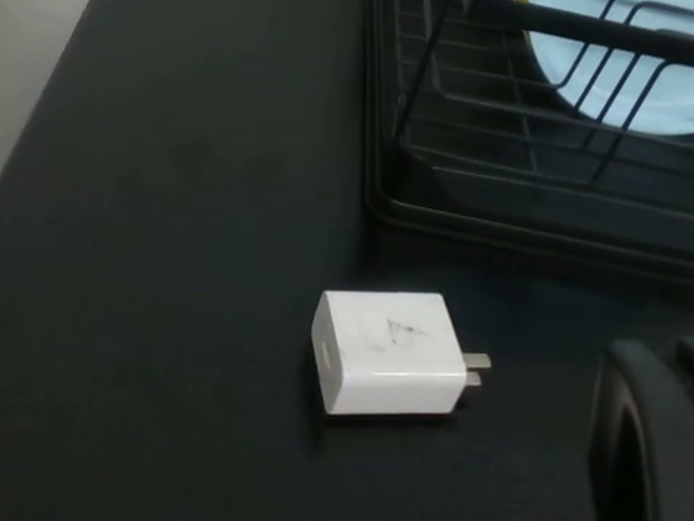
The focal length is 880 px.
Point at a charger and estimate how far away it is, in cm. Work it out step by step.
Location: (386, 355)
Edges: (399, 292), (399, 414)
Apparent size = 414 - 292 = 122 px
Physical size ≈ 5.1 cm
Distance from the camera = focal length · physical size / apparent size = 880 · 5.1 / 122 = 36.8 cm
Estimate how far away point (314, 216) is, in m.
0.46
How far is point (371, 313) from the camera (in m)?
0.37
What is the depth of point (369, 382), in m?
0.35
